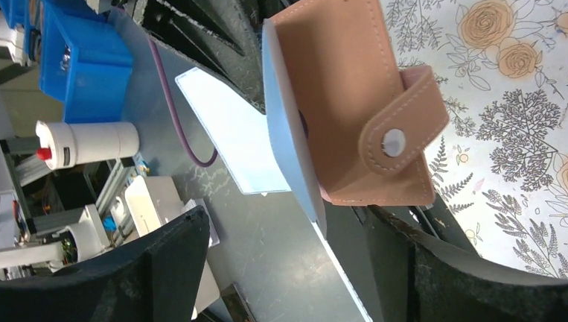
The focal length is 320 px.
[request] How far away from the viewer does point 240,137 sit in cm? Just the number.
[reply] 21.1
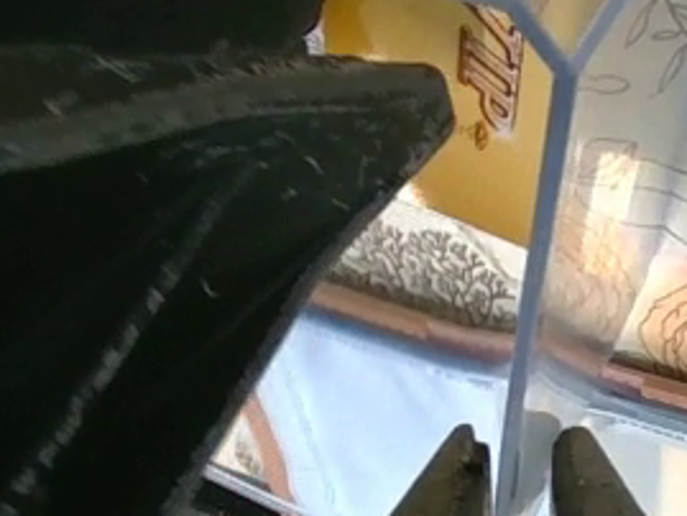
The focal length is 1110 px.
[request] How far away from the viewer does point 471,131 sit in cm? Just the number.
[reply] 16.9
